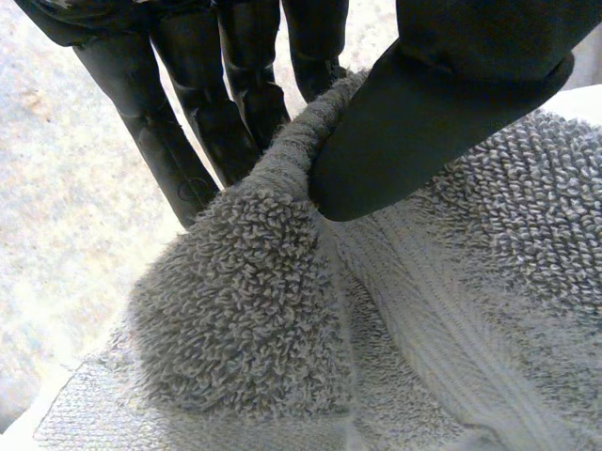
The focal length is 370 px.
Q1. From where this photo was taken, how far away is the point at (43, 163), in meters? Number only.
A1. 0.564

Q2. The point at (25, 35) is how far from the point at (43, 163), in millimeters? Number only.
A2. 185

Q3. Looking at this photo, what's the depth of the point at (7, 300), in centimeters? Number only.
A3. 56.9

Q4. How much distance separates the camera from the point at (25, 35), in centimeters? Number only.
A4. 53.5

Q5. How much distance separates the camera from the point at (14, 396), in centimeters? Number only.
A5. 59.0

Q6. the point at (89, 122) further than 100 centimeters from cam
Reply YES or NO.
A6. NO

